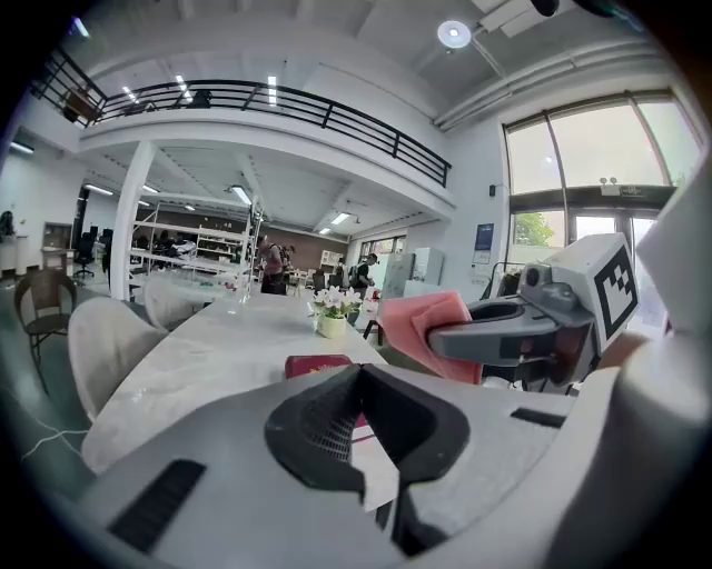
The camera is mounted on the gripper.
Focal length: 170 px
Question: From this vantage point, how far off is the spot at x=218, y=335?
Answer: 0.43 metres

Question: What is the direct line distance between the spot at x=314, y=198 and the spot at x=286, y=146?
Answer: 2.09 metres

Question: Range to the spot at x=432, y=195?
Answer: 2.73 metres

Question: How far from the spot at x=218, y=335 is the spot at x=225, y=182?
Answer: 4.48 metres

